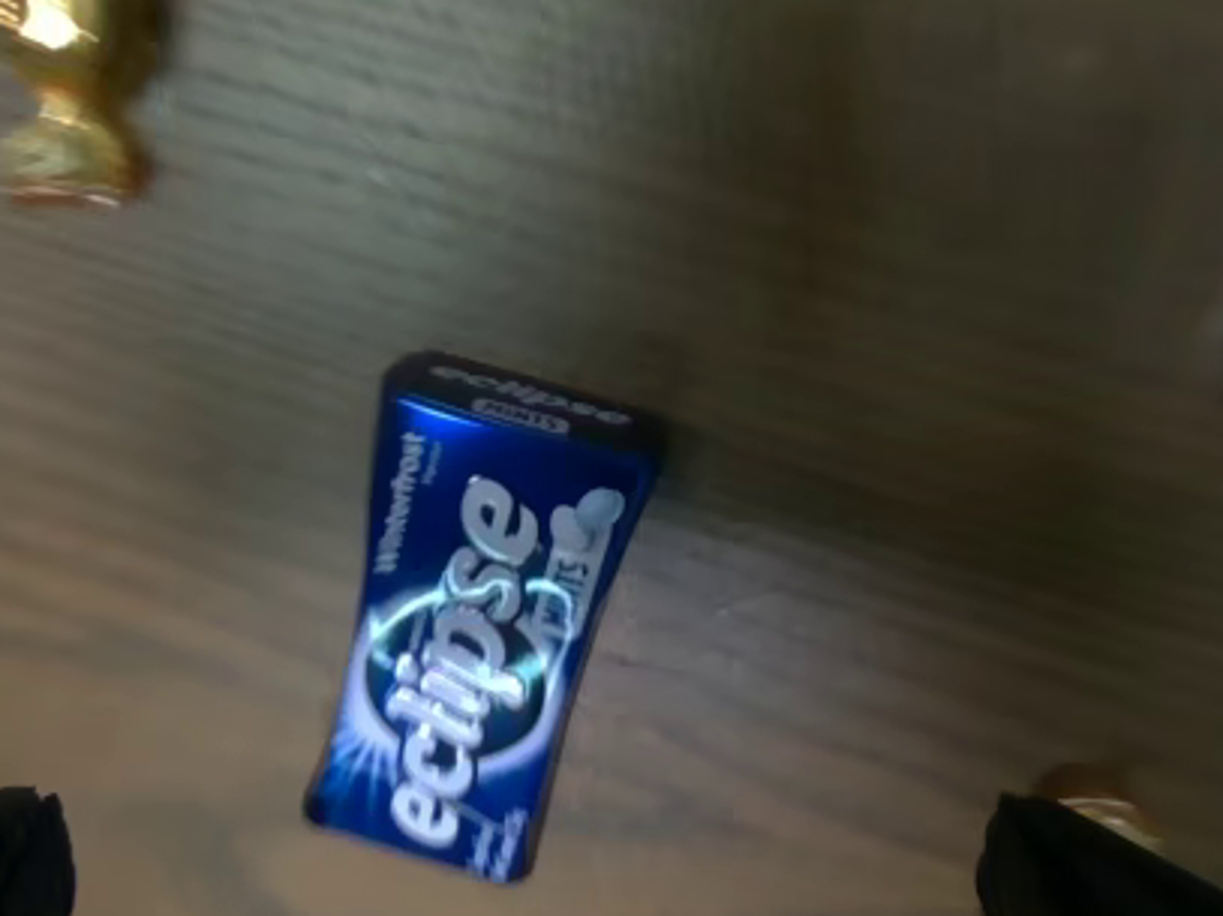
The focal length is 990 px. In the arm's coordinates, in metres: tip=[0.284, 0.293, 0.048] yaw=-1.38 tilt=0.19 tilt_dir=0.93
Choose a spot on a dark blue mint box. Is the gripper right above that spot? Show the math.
Dark blue mint box: pixel (518, 461)
Where the gripper would land: (587, 579)
Error right in the picture ≈ -0.011 m
Error up in the picture ≈ 0.018 m
Picture right, in the arm's axes = (cos(yaw), sin(yaw)) = (cos(-1.38), sin(-1.38)) = (0.190, -0.982)
Picture up, in the arm's axes = (-sin(yaw), cos(yaw)) = (0.982, 0.190)
Move = error right × picture right + error up × picture up = -0.011 × (0.190, -0.982) + 0.018 × (0.982, 0.190) = (0.016, 0.014) m
Target = tip + move = (0.284, 0.293) + (0.016, 0.014) = (0.300, 0.307) m
Distance to move = √(0.016² + 0.014²) = 0.021 m
Lined up (within 0.02 m)? 0.021 ≥ 0.02, so no
